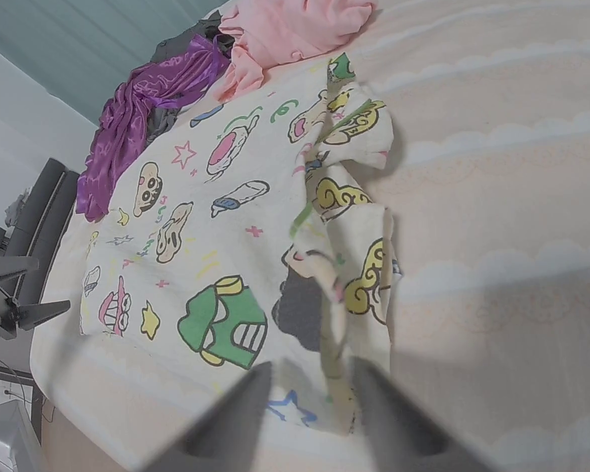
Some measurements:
the point at <349, 208> distance to camera - 137 millimeters
the point at <157, 64> or the point at <392, 171> farther away - the point at <157, 64>
the point at <236, 209> distance to camera - 172 millimeters
depth margin the point at <278, 135> over the point at <519, 343> - 86 millimeters
the point at <171, 288> distance to camera - 171 millimeters
3D dist the point at <236, 209> to the point at <392, 171> - 104 millimeters
